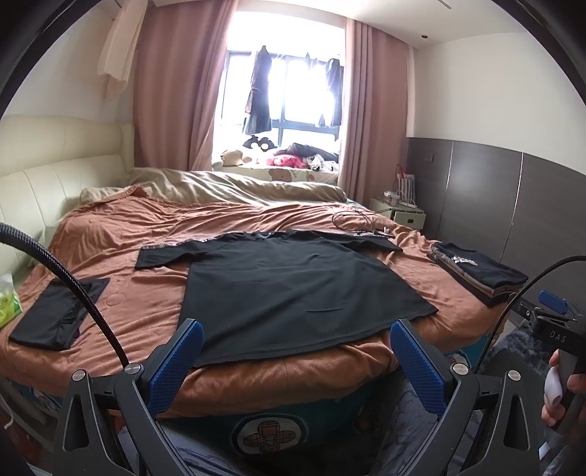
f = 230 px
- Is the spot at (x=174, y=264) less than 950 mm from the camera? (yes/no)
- Yes
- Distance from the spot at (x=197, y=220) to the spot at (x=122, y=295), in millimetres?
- Around 557 mm, point to point.
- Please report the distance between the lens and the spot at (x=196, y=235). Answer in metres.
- It's 0.821 m away.
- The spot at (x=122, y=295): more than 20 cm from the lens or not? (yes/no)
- Yes
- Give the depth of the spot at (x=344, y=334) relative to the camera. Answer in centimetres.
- About 36.8 cm.
